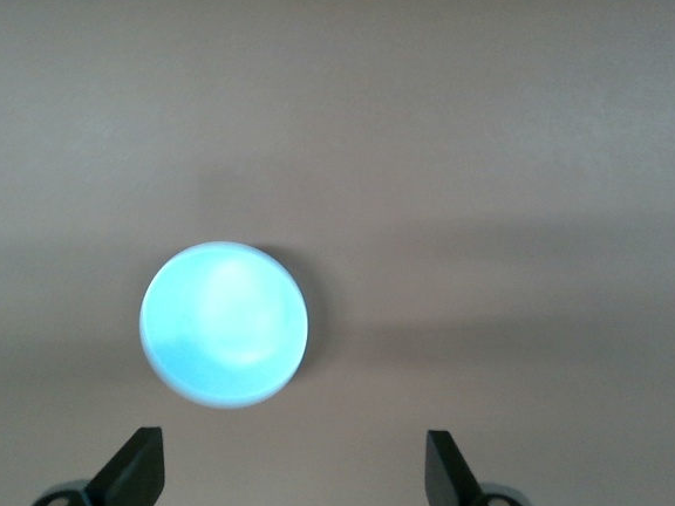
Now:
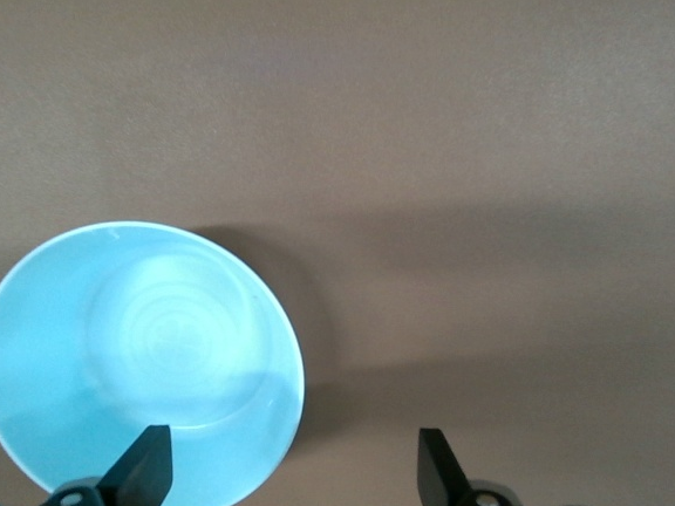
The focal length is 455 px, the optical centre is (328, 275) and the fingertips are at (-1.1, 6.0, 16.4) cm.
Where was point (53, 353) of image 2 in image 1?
[170, 313]
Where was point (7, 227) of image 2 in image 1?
[145, 242]
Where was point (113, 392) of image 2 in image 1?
[196, 335]
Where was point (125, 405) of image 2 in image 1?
[202, 342]
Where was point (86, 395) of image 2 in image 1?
[183, 336]
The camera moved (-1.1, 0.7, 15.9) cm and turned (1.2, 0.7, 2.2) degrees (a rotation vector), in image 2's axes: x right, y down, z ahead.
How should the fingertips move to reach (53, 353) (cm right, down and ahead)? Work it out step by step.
Same point in image 1: (170, 313)
Lens distortion: small
With the camera's turn undone = (170, 313) rotated by (-1.2, -0.7, -2.2) degrees = (165, 329)
Parallax in x = 165 - 53 = 112 px
Pixels from centre = 165 - 328 = -163 px
Depth = (focal length * move right - pixels from centre * move ahead) / parallax = (455 * (-1.1) - (-163) * 15.9) / 112 = (-500.5 - (-2591.7)) / 112 = 2091.2 / 112 = 18.7 cm
Right of the camera ≈ -11.5 cm
Down from the camera ≈ 3.2 cm
From the fingertips = (right, down, depth) - fingertips = (-11.5, 3.2, 18.7) - (-1.1, 6.0, 16.4) = (-10.4, -2.8, 2.3) cm
Between the fingers? no
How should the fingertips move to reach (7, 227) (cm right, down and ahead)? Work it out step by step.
Same point in image 1: (145, 242)
Lens distortion: small
With the camera's turn undone = (145, 242) rotated by (-1.2, -0.7, -2.2) degrees = (138, 259)
Parallax in x = 138 - 7 = 131 px
Pixels from centre = 138 - 328 = -190 px
Depth = (focal length * move right - pixels from centre * move ahead) / parallax = (455 * (-1.1) - (-190) * 15.9) / 131 = (-500.5 - (-3021)) / 131 = 2520.5 / 131 = 19.2 cm
Right of the camera ≈ -13.7 cm
Down from the camera ≈ -2.1 cm
From the fingertips = (right, down, depth) - fingertips = (-13.7, -2.1, 19.2) - (-1.1, 6.0, 16.4) = (-12.6, -8.1, 2.8) cm
Between the fingers? no
